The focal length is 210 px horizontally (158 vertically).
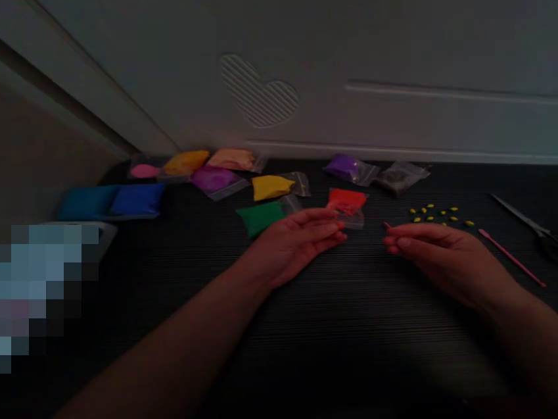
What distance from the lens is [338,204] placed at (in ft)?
0.878

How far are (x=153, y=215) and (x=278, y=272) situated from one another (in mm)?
187

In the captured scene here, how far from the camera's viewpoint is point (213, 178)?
337mm

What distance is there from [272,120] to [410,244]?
26.3cm

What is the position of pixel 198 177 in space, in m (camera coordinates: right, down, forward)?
(-0.106, -0.060, 0.343)

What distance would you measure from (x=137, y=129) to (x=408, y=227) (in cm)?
38.3

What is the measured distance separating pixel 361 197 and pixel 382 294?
6.49 inches

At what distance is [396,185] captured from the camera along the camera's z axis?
271 millimetres

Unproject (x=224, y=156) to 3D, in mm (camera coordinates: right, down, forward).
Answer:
(-73, -101, 339)

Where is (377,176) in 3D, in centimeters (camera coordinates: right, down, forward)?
(14.4, -6.7, 28.6)

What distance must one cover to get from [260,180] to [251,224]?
90 millimetres

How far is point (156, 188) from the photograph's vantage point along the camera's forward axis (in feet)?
1.098

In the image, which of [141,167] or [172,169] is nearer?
[172,169]

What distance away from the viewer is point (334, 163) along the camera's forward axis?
1.009 feet

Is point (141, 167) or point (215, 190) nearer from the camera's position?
point (215, 190)

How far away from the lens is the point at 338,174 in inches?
11.96

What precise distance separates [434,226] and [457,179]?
0.198m

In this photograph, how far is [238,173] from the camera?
336 millimetres

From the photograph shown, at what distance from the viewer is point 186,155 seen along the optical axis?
1.118 feet

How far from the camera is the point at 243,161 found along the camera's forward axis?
331 mm
